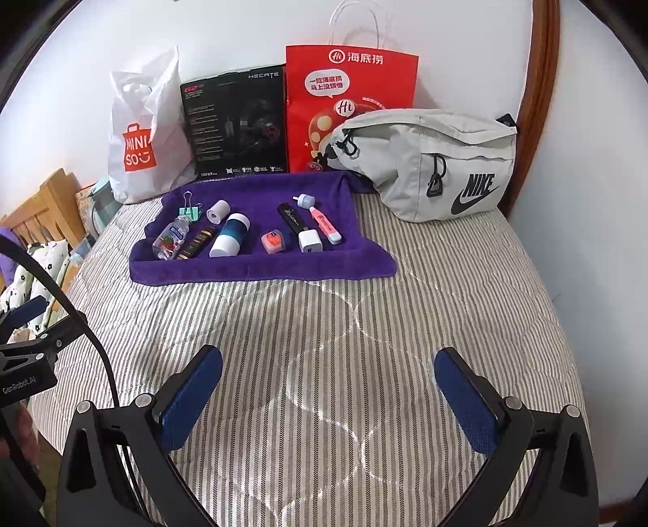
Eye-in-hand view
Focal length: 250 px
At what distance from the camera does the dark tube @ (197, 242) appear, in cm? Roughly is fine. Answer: Roughly 34 centimeters.
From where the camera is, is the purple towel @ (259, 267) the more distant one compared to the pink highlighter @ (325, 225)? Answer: no
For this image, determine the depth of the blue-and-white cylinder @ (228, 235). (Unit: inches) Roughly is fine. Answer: 12 inches or so.
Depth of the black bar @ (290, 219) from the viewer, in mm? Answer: About 367 millimeters.
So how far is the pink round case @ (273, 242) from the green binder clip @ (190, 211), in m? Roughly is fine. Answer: I get 0.19 meters.
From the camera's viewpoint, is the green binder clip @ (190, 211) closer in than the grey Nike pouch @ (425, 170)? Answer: no
